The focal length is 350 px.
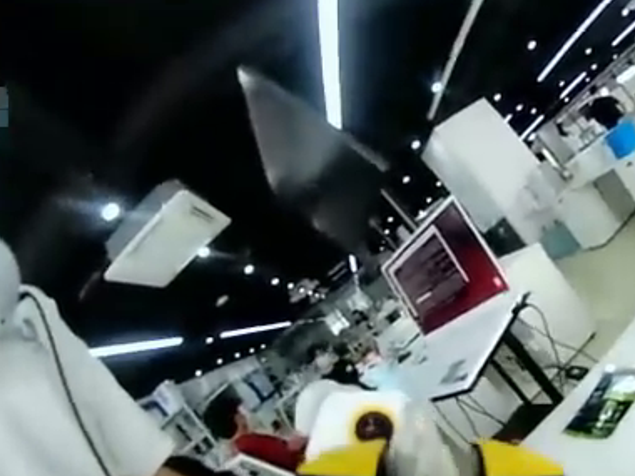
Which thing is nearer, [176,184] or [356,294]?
[176,184]

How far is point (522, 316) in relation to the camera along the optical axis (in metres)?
1.80

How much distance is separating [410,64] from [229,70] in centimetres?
196.2

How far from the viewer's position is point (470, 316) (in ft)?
2.29

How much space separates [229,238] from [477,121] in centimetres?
358.3

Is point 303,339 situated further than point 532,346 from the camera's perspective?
Yes

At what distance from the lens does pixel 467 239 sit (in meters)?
0.67

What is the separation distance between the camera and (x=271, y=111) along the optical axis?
66.3cm

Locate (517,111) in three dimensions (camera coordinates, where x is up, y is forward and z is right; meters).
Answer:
(2.139, 4.648, 2.957)

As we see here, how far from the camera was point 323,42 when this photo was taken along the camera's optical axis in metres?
2.04

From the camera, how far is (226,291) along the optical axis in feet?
16.66

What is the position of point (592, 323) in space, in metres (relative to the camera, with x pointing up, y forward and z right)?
(-0.524, 1.709, 1.753)

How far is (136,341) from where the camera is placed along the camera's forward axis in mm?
4052

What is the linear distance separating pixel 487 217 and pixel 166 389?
5.28 metres

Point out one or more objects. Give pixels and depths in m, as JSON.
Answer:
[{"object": "red screen", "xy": [445, 268], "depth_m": 0.744}, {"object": "dark flat packet", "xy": [609, 401], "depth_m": 0.349}]

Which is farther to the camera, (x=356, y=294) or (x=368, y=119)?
(x=356, y=294)

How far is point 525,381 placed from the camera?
1.75 metres

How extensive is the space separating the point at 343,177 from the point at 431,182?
4863 millimetres
